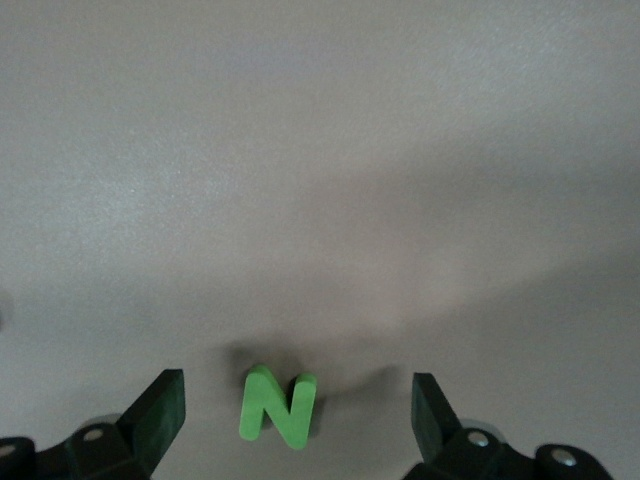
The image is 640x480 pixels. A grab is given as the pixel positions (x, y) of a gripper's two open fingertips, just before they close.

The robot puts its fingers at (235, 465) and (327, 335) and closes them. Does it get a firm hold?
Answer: Yes

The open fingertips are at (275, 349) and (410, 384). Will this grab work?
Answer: No

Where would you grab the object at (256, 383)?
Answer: [[220, 392], [338, 414]]

